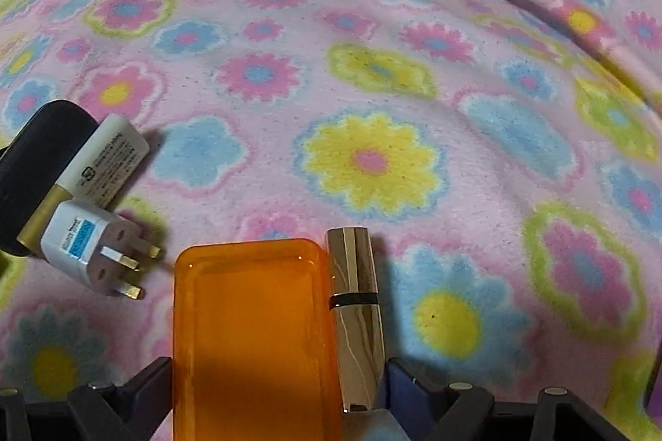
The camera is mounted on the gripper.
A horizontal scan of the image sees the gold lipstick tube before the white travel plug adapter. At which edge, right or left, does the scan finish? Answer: left
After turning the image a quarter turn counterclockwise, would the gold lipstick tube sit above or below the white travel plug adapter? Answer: above
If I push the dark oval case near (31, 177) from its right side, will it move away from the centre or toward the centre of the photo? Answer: away from the centre
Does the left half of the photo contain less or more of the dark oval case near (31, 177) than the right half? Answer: more
